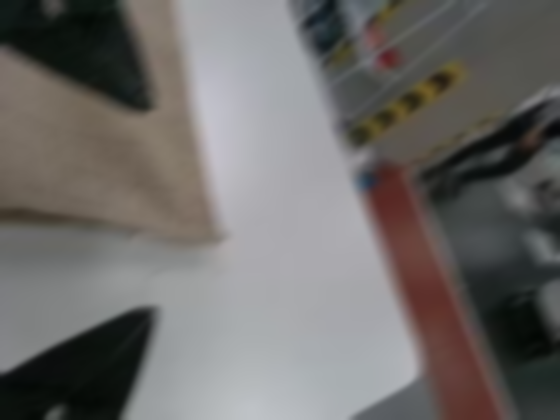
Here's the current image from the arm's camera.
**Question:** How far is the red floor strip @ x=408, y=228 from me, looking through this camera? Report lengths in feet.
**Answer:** roughly 9 feet

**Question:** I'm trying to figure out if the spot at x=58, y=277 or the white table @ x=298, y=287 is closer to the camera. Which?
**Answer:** the spot at x=58, y=277

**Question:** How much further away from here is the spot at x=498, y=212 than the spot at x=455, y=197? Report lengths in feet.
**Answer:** roughly 3 feet

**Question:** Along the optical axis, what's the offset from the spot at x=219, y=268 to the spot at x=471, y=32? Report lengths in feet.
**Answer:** roughly 5 feet

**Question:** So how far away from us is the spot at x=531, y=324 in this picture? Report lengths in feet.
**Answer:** roughly 11 feet

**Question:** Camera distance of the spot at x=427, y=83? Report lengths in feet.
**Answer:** roughly 7 feet

